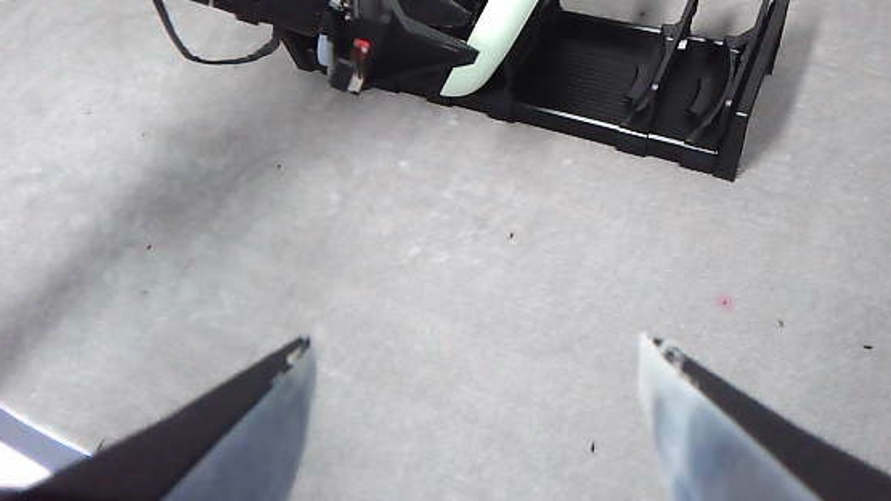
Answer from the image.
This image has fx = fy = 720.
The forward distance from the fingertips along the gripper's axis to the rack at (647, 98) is 42.4cm.
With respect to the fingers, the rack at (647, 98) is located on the right.
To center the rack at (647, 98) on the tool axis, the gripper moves 11.9cm right and 4.2cm down.
